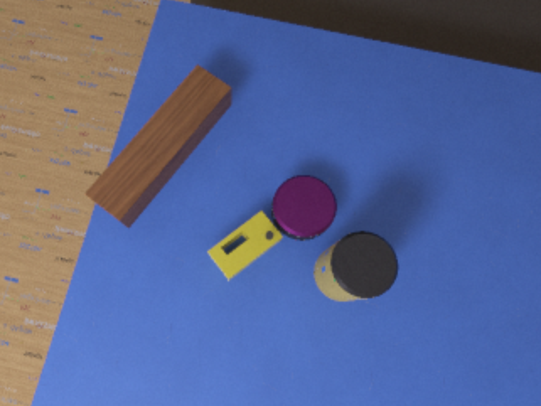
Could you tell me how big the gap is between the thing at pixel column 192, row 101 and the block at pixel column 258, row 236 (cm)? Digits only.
11.0
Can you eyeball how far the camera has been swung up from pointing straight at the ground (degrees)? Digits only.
16
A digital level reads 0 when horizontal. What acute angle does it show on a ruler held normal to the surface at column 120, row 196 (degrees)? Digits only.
90
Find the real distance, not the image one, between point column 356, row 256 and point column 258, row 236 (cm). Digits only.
13.5
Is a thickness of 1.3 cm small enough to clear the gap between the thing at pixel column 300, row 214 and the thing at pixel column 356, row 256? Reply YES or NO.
YES
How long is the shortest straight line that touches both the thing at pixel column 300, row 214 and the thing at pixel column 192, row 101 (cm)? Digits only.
13.3
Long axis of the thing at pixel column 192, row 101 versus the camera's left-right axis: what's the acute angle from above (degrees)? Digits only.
54
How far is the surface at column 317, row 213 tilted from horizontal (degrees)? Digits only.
0
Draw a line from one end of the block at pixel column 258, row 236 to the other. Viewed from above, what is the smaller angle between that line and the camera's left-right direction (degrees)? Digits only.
39
